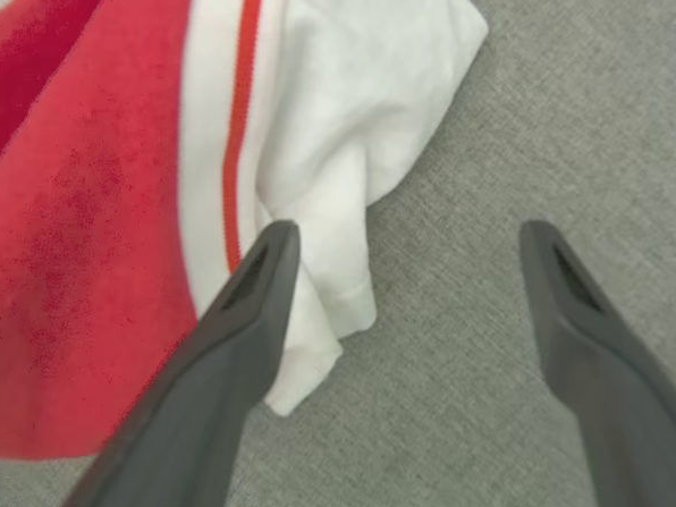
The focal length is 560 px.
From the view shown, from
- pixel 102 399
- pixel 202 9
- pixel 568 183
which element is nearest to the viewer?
pixel 202 9

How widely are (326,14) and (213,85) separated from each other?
31 millimetres

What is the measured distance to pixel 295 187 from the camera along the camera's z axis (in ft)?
0.438

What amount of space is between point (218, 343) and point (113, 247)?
48 mm

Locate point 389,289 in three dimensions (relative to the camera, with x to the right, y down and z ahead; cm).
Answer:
(1.5, 1.0, 16.1)

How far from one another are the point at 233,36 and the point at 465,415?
0.121m

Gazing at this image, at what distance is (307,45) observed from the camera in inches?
4.71

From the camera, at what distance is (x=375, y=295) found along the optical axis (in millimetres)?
161

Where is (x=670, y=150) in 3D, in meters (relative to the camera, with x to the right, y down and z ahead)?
(0.102, -0.031, 0.157)

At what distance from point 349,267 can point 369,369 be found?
0.124ft

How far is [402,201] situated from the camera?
0.159 m

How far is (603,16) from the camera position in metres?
0.156

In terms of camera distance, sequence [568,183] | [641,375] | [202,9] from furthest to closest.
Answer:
[568,183], [202,9], [641,375]

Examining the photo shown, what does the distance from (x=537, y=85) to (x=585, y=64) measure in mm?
17

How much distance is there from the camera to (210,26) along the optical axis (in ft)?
0.357

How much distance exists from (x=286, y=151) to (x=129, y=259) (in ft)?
0.132

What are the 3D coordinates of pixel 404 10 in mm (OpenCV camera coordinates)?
(17, -62, 134)

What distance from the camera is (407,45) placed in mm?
134

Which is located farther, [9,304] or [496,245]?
[496,245]

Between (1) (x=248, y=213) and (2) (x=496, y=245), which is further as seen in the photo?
(2) (x=496, y=245)

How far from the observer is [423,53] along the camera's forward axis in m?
0.137

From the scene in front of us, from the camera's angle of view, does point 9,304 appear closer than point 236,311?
No

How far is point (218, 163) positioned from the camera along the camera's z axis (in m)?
0.116
